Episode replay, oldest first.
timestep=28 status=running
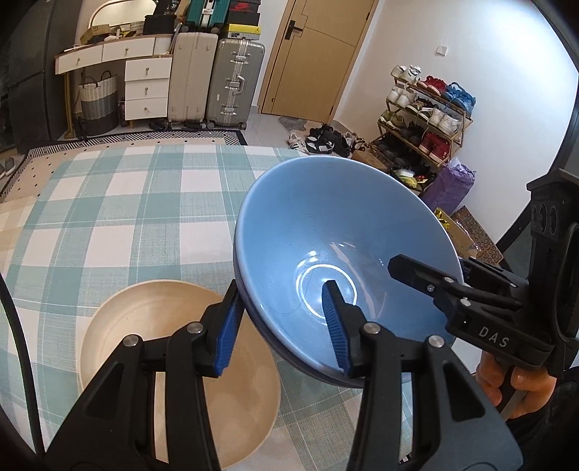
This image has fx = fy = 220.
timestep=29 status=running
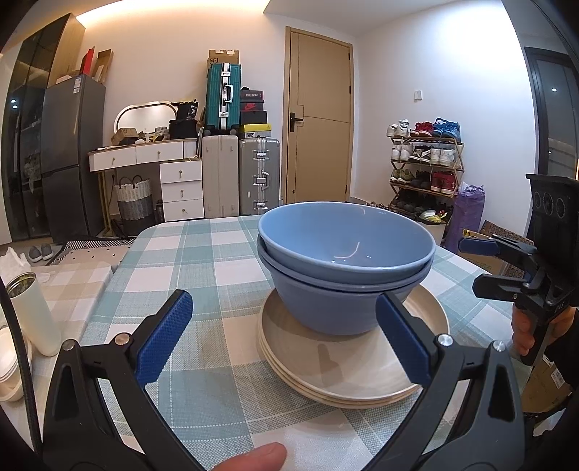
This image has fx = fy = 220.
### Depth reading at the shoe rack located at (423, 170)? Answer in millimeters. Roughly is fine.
roughly 1641 millimeters

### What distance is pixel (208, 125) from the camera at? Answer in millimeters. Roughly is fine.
roughly 1578 millimeters

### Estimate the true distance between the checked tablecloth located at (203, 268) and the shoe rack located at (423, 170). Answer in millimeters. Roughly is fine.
roughly 1961 millimeters

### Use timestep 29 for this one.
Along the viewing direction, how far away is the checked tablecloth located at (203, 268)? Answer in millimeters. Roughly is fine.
roughly 350 millimeters

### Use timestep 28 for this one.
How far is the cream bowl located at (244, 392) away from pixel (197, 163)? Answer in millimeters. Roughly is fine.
roughly 420 millimeters

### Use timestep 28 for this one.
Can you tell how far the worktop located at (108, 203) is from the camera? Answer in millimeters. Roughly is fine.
roughly 293 millimeters

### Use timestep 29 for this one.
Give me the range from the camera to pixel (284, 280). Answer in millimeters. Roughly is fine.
roughly 153 millimeters

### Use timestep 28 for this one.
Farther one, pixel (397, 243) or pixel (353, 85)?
pixel (353, 85)

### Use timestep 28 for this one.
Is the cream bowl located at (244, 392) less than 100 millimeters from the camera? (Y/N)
N

